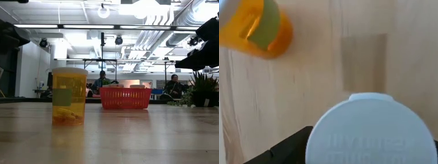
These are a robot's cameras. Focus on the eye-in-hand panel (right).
What's the camera depth reading for the held bottle at column 372, row 156, in inches? Tell me briefly.
Depth: 2.5 inches.
